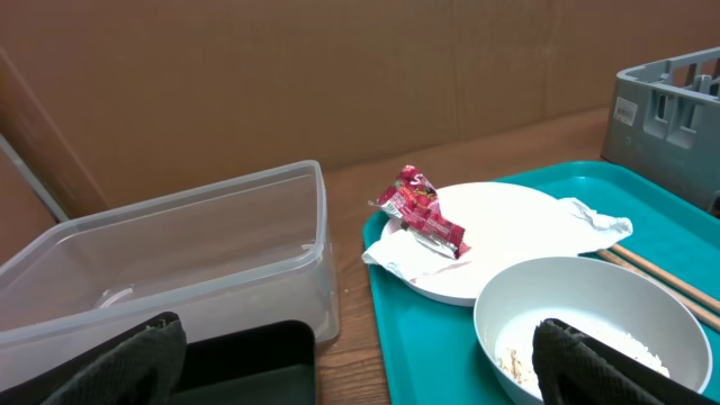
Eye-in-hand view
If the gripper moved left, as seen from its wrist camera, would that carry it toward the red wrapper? No.
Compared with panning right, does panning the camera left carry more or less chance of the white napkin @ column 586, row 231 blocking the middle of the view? Less.
